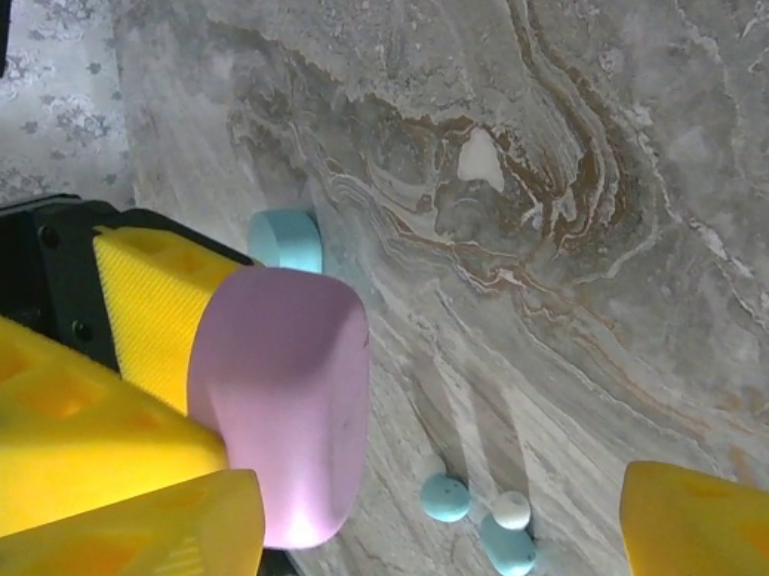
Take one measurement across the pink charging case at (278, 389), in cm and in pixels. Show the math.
True size ≈ 5.5 cm
Endpoints: (278, 268), (278, 547)
Size in pixels = 547 - 268 = 279 px
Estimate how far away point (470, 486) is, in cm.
21.8
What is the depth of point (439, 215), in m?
0.20
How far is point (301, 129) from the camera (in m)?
0.27
